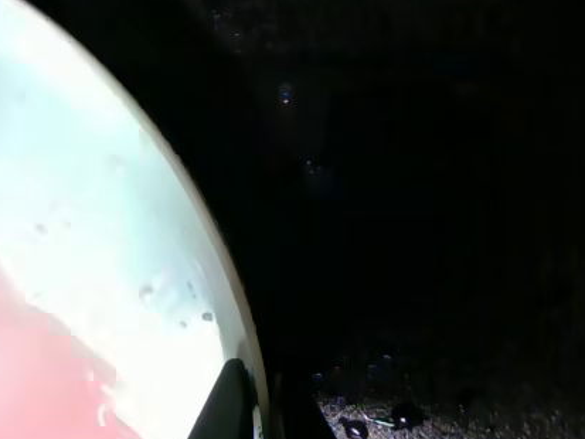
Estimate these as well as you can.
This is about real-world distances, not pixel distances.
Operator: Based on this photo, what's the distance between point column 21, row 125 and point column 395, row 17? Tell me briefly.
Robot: It comes to 8.6 cm.
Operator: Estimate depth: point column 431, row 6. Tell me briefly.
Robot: Depth: 8.7 cm.
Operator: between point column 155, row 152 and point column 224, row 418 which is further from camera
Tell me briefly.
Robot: Point column 155, row 152 is further.
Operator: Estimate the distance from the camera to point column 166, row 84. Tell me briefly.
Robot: 9.9 cm.
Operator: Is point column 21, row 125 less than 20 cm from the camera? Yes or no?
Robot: Yes.
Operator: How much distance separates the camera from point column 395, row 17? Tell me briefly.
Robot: It's 8.9 cm away.
